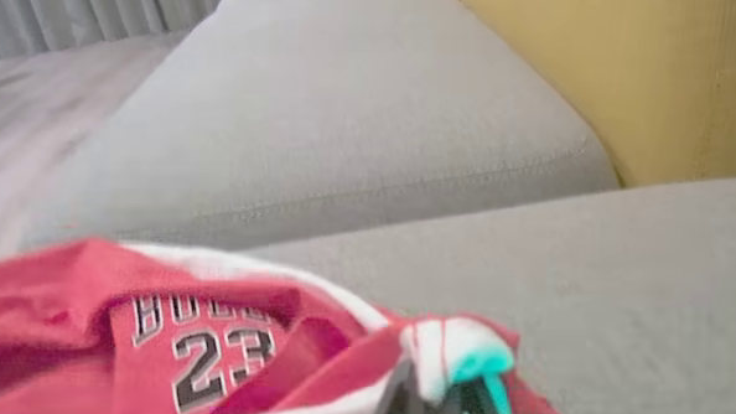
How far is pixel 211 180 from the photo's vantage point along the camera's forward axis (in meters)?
0.564

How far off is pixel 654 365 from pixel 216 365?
164mm

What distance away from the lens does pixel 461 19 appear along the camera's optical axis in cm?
99.8

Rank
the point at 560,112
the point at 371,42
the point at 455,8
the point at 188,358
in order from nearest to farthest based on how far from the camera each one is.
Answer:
1. the point at 188,358
2. the point at 560,112
3. the point at 371,42
4. the point at 455,8

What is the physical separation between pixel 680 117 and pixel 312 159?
31.3 cm

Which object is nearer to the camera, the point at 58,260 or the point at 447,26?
the point at 58,260

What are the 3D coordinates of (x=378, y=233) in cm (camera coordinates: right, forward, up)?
(0.7, 37.7, -1.7)

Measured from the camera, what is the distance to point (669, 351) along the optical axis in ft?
0.751

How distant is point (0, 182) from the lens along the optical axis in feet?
5.769

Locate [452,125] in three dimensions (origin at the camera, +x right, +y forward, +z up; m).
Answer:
(0.079, 0.582, 0.073)

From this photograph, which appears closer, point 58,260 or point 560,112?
point 58,260

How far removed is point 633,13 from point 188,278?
46.8cm

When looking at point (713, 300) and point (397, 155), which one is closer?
point (713, 300)

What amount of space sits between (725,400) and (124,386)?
21.0 centimetres

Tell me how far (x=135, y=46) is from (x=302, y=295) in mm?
3307

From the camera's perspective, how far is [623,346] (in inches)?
9.27

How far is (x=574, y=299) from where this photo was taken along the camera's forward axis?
271 mm

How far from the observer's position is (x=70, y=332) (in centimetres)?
23.5

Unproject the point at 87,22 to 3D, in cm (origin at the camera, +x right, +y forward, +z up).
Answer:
(-142.9, 350.1, 91.9)

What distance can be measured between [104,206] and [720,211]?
48.7cm

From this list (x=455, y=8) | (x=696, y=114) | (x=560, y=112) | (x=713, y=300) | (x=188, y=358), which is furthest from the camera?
(x=455, y=8)

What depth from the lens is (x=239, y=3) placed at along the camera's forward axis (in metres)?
1.454

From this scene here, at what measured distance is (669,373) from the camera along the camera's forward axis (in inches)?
8.59
